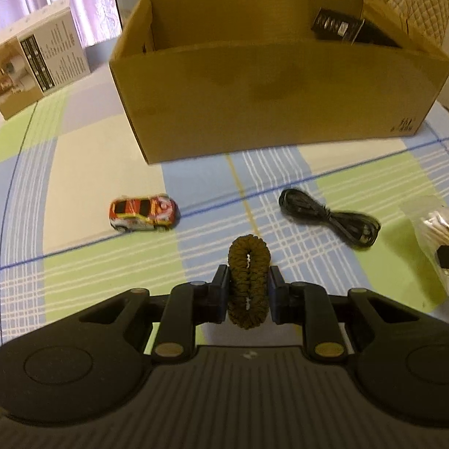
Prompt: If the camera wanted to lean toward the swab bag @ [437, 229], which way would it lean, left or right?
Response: right

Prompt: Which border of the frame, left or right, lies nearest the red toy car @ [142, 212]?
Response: left

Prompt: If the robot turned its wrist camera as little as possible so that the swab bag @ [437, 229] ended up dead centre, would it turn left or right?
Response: right

